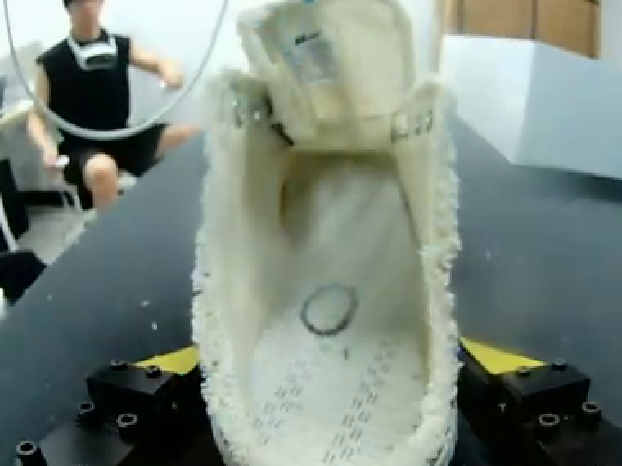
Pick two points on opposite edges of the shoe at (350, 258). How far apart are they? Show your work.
Actual span ≈ 7.2 cm
Edge pixels: (194, 260), (455, 258)
Span in the image = √((455 − 194)² + (260 − 258)²) = 261 px
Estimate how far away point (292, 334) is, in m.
0.128
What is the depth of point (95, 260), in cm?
17.8
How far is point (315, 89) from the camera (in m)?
0.154
